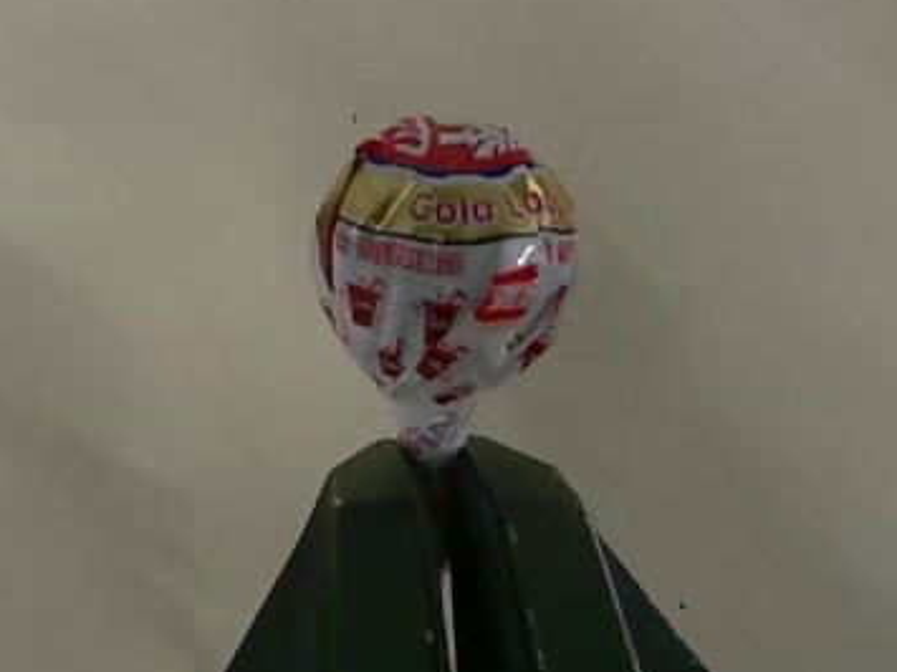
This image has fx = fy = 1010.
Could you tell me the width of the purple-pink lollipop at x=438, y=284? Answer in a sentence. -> The real-world width of the purple-pink lollipop at x=438, y=284 is close to 2.4cm.
